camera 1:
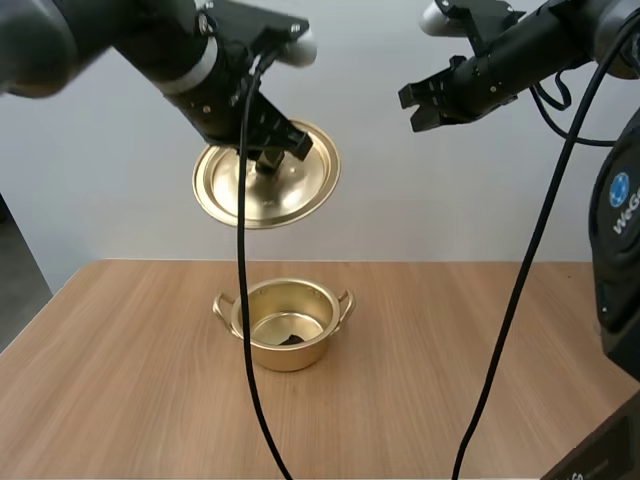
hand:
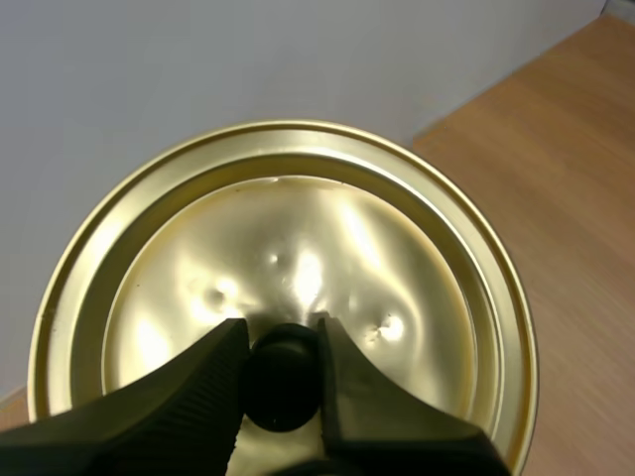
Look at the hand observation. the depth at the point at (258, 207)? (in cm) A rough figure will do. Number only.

15

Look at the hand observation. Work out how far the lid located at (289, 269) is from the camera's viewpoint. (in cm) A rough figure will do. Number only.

15

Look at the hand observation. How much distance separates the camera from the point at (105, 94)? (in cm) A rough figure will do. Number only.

28

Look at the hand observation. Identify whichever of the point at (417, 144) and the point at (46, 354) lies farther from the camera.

point at (417, 144)

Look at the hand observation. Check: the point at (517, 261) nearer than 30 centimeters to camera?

Nope

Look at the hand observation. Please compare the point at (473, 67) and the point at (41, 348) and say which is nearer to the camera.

point at (41, 348)

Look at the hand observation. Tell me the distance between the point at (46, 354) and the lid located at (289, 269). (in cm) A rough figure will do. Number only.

9

